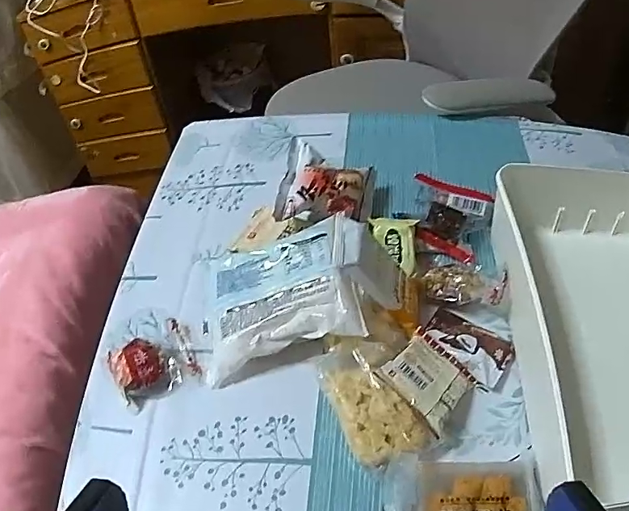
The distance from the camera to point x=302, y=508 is 35 centimetres.
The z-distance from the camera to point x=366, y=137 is 64 centimetres.
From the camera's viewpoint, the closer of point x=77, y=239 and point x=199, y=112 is point x=77, y=239.
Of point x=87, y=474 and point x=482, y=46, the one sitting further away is point x=482, y=46.
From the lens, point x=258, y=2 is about 114 centimetres away.
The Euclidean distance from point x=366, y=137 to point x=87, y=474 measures 51 centimetres.
